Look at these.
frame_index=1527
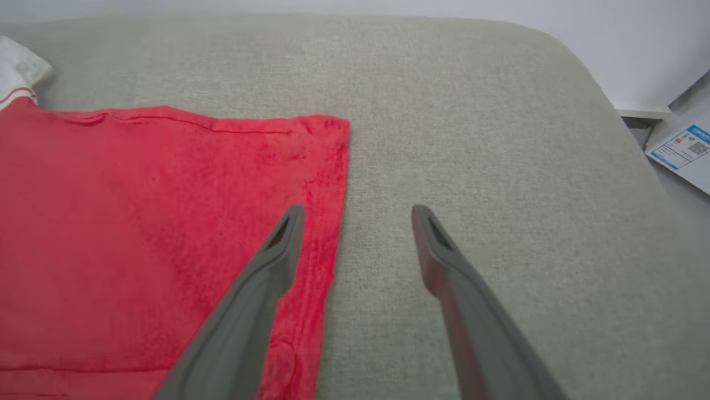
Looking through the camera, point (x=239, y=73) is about 25.3 centimeters away.
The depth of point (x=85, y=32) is 31.3 centimeters.
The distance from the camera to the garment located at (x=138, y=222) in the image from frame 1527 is 17.5 centimeters.
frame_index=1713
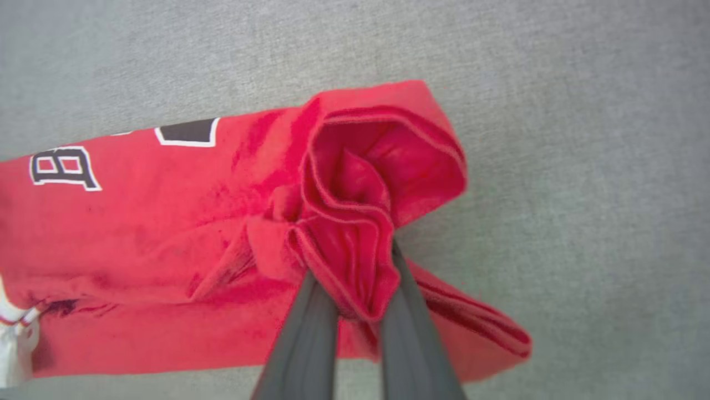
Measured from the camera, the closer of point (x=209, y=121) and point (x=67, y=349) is point (x=209, y=121).
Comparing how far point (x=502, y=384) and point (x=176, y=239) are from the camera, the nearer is point (x=502, y=384).
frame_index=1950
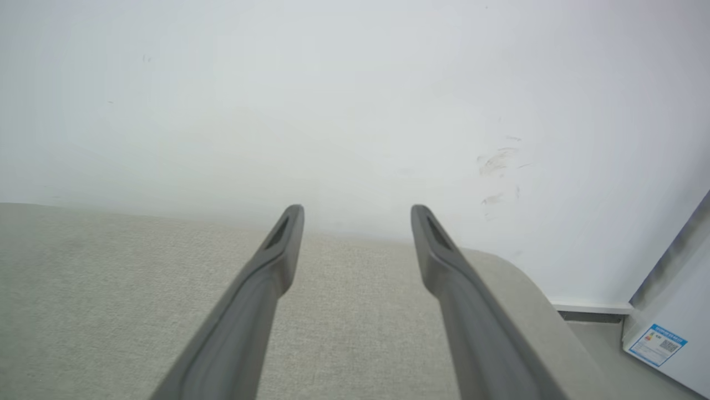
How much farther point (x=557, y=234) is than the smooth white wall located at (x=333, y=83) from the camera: 12.4 centimeters.
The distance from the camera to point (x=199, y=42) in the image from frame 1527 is 28.6 centimeters.
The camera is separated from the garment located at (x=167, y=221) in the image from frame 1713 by 15.1 centimeters.
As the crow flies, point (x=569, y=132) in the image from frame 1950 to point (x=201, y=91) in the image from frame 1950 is 75.8 centimeters.
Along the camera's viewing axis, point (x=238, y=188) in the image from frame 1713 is 14.0 centimeters out.
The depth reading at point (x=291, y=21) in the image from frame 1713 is 14.9 centimeters.
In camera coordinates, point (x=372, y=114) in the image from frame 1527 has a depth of 22.8 centimeters.
